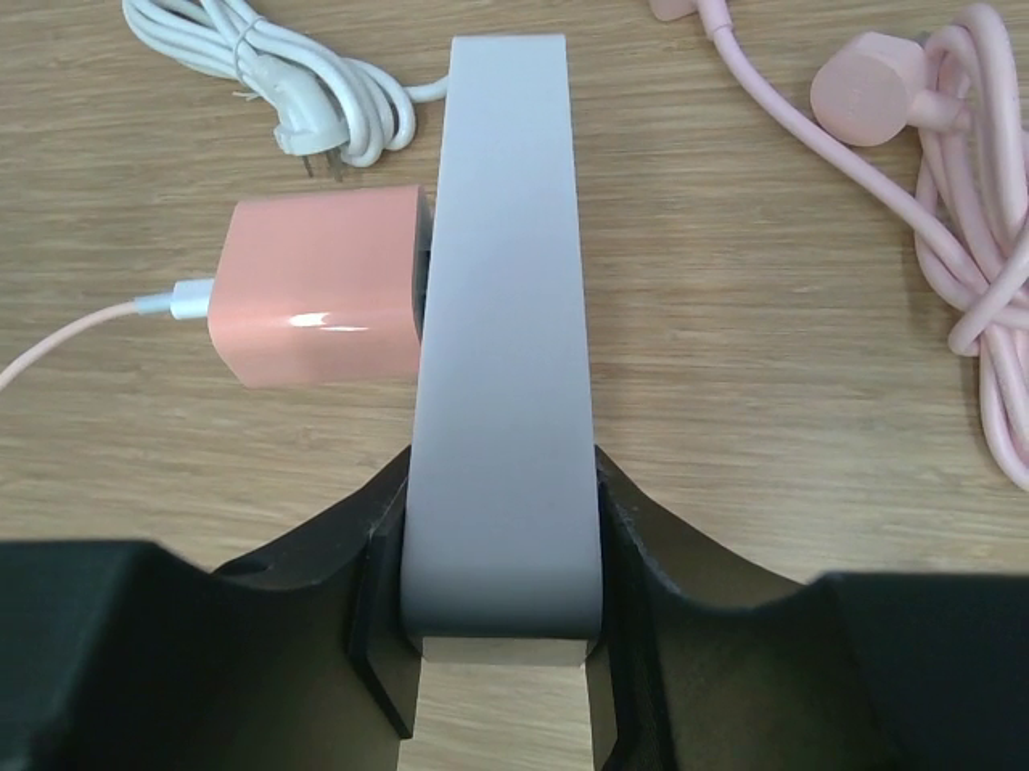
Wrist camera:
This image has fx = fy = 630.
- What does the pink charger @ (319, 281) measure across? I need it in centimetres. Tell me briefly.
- Measured across, the pink charger @ (319, 281) comes to 4.3 centimetres.
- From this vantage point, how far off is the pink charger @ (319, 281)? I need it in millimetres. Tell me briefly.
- The range from the camera to the pink charger @ (319, 281) is 125 millimetres.
